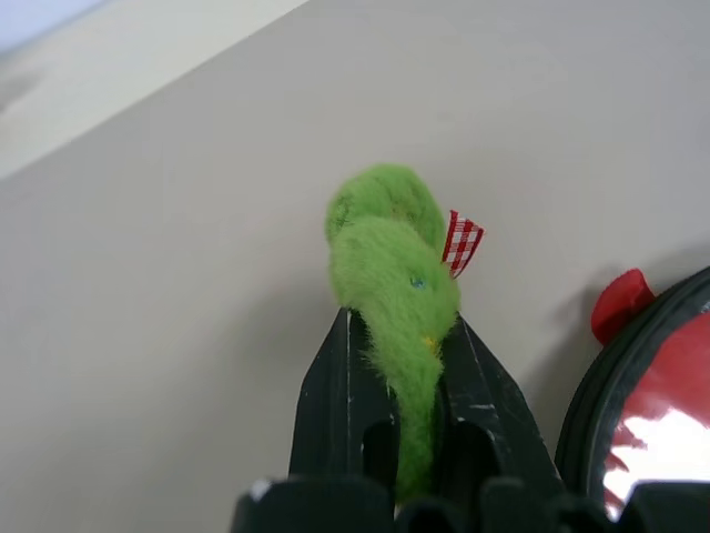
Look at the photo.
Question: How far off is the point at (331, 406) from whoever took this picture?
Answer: 2.5 inches

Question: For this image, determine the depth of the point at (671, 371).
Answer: 5.4 inches

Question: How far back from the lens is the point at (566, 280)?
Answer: 6.3 inches

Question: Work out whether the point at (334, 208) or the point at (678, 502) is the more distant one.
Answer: the point at (334, 208)

